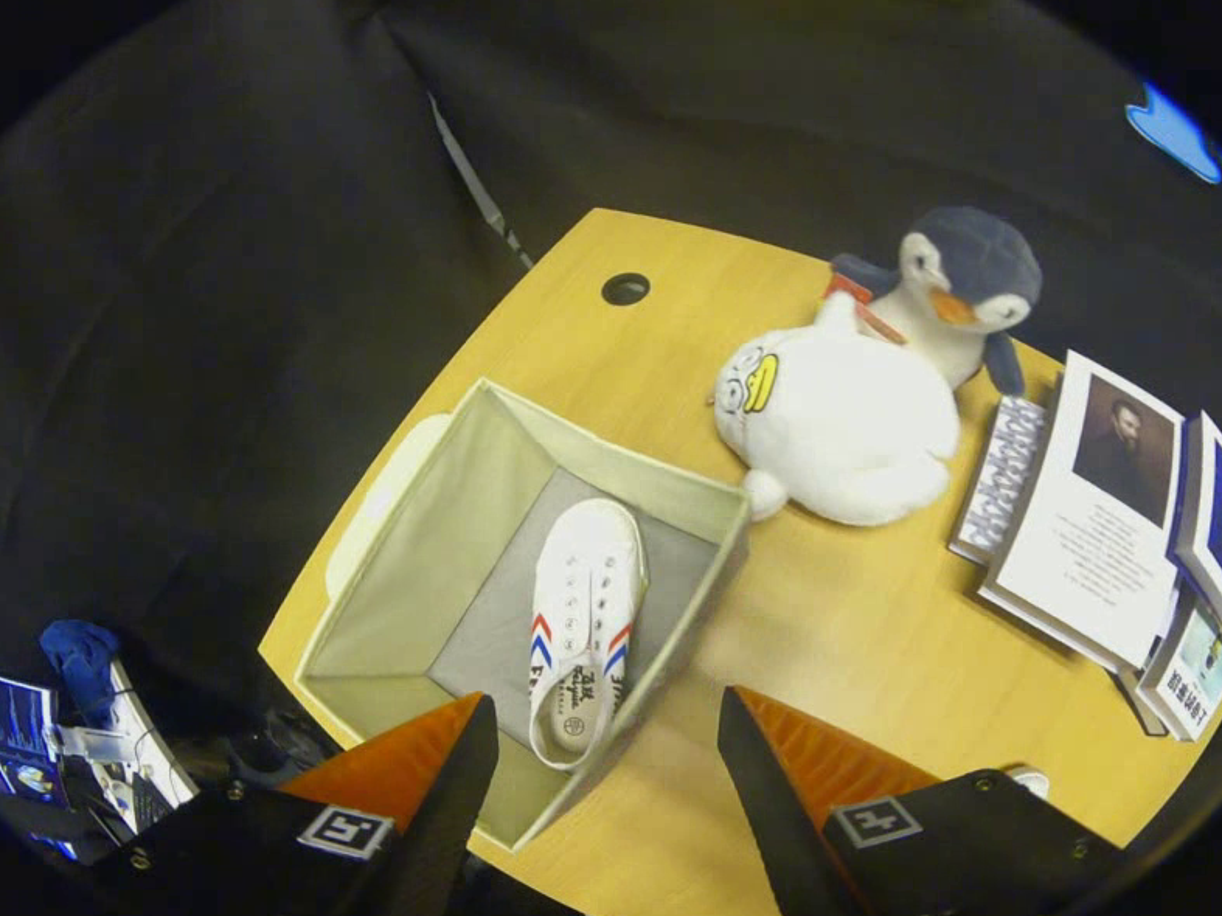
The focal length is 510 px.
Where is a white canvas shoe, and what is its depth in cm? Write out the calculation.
Pixel: (593, 551)
Endpoints: (531, 630), (630, 637)
Apparent size = sqrt((630 - 531)^2 + (637 - 630)^2) = 99 px
Real size ≈ 7.4 cm
Depth = focal length * real size / apparent size = 510 * 7.4 / 99 = 38.1 cm
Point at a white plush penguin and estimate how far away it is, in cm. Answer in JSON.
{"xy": [834, 407], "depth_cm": 31.4}
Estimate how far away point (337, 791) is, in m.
0.082
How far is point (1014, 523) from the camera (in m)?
0.290
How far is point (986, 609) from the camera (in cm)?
33.3
